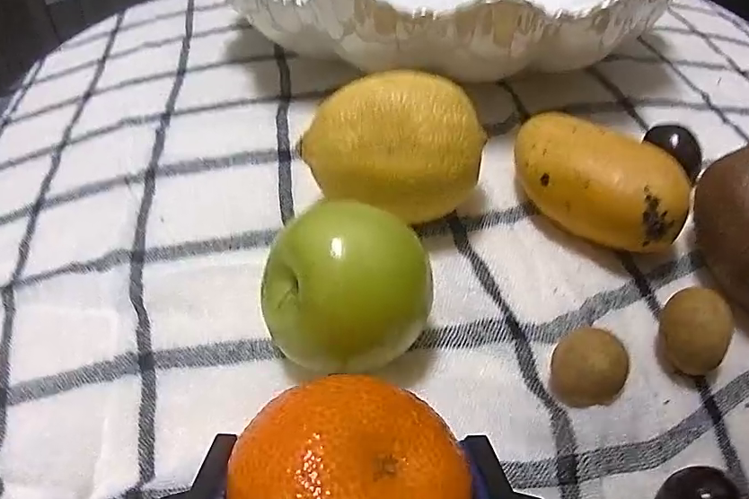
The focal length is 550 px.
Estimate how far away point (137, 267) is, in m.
0.20
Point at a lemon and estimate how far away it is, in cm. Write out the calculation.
Pixel: (399, 142)
Edge pixels: (315, 115), (479, 167)
Apparent size = √((479 - 315)² + (167 - 115)²) = 172 px
Physical size ≈ 5.7 cm
Depth = focal length · physical size / apparent size = 550 · 5.7 / 172 = 18.2 cm
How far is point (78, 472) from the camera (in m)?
0.15
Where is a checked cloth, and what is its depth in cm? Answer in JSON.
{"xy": [65, 361], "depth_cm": 17.4}
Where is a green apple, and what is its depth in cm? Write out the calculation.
Pixel: (348, 271)
Edge pixels: (261, 286), (431, 286)
Apparent size = 431 - 261 = 170 px
Physical size ≈ 4.5 cm
Depth = focal length · physical size / apparent size = 550 · 4.5 / 170 = 14.6 cm
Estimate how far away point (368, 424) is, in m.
0.09
